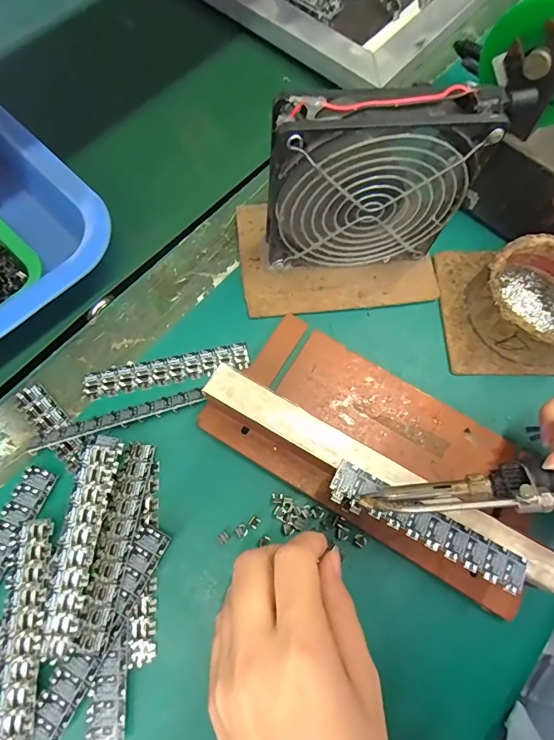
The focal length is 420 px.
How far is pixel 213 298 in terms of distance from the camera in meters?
0.309

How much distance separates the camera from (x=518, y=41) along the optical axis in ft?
0.802

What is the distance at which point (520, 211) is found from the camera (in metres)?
0.310

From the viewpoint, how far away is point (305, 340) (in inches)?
11.55

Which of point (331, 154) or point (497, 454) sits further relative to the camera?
point (497, 454)

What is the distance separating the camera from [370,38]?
0.426 meters

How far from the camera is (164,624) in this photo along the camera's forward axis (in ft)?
0.776

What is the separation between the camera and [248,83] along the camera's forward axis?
398 millimetres

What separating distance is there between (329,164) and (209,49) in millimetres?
309

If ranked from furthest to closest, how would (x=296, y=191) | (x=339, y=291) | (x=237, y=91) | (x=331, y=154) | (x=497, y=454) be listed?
1. (x=237, y=91)
2. (x=339, y=291)
3. (x=497, y=454)
4. (x=296, y=191)
5. (x=331, y=154)

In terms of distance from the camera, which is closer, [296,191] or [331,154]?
[331,154]

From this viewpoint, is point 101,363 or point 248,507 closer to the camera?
point 248,507

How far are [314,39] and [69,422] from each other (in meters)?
0.381

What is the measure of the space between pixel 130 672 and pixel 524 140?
0.401m

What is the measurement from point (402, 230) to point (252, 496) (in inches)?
7.83

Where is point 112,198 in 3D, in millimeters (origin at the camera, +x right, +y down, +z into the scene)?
(-139, -144, 356)

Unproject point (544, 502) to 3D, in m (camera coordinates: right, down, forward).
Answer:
(0.117, 0.058, 0.185)

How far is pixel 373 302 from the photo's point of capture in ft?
1.020

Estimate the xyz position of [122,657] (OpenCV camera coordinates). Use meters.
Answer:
(-0.082, 0.153, 0.225)

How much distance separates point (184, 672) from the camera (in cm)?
22.9

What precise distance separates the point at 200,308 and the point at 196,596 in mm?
186

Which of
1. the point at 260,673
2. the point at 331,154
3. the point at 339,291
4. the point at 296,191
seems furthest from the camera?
the point at 339,291

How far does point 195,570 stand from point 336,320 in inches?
7.31
